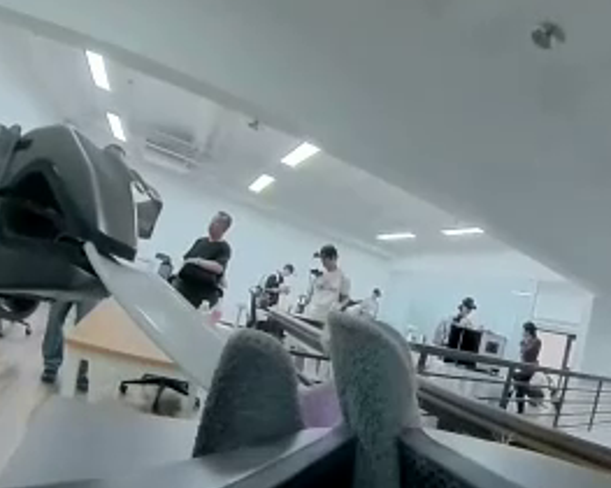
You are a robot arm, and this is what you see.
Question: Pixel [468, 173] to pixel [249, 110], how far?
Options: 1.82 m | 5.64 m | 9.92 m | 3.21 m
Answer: 1.82 m

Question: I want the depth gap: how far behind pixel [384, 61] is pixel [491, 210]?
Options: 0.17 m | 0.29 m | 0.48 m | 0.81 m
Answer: 0.48 m

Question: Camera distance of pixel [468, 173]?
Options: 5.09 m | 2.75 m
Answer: 2.75 m

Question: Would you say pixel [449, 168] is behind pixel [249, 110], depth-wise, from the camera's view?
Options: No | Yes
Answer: Yes

